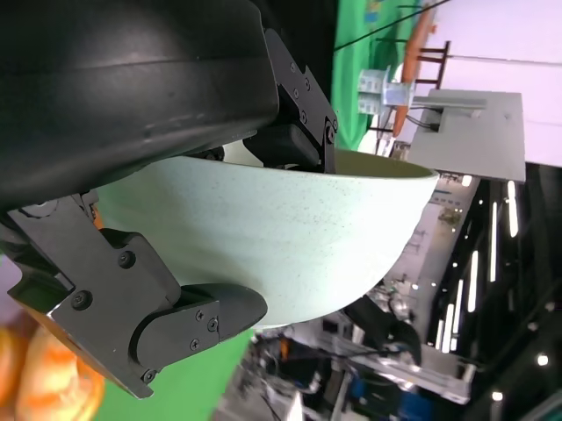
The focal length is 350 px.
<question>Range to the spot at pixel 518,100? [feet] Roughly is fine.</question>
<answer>4 ft.</answer>
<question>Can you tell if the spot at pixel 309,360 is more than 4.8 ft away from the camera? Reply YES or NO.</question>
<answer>YES.</answer>
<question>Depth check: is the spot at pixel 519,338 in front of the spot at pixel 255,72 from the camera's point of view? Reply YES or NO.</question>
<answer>NO.</answer>
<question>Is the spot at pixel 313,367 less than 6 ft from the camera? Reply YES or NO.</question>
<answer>NO.</answer>
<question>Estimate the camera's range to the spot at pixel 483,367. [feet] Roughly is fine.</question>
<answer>17 ft.</answer>
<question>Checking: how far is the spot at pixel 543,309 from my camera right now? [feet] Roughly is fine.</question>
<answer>14 ft.</answer>
